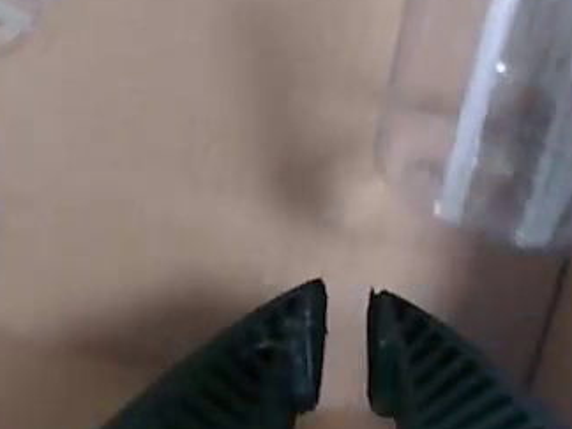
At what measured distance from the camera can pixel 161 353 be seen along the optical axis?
16.7 cm

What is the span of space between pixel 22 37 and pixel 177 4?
3.1 cm

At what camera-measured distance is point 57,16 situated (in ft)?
0.538

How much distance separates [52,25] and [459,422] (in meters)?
0.112

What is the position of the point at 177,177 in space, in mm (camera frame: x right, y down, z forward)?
(-22, -7, 165)

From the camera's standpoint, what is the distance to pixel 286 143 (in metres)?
0.163

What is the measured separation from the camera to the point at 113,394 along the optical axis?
0.164 m

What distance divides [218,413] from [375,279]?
0.216 feet

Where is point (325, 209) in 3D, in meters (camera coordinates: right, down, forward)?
(0.008, -0.001, 0.164)

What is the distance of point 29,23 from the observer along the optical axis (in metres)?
0.164

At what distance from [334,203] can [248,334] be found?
4.7 cm

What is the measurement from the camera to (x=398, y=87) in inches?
6.26

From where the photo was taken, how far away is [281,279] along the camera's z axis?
16.5 cm

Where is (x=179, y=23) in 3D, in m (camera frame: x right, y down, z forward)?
(-0.021, -0.037, 0.162)

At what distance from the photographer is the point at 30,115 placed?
167 mm

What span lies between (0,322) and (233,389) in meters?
0.077

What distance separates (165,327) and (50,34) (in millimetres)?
62

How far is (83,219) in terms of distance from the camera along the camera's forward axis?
16.7 cm
